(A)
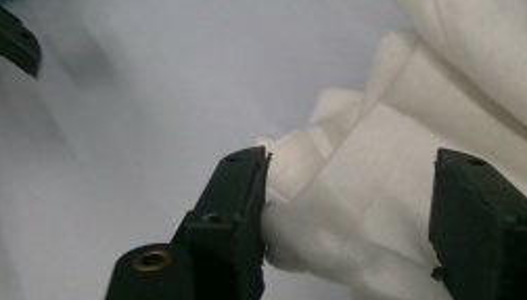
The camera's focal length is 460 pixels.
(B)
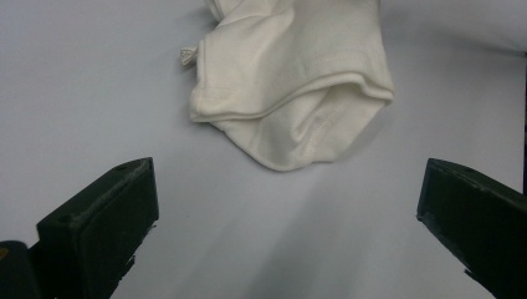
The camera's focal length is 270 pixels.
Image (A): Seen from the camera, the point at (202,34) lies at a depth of 254 mm.
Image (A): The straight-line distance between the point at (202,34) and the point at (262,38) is 35 mm.
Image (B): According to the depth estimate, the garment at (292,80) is 156 mm from the camera.
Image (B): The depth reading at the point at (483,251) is 62 mm.
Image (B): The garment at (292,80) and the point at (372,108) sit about 55 mm from each other.
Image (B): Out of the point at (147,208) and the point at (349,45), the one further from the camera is the point at (349,45).
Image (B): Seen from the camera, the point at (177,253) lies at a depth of 131 mm.
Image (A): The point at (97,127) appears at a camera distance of 235 mm.
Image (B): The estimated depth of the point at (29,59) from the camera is 185 mm.
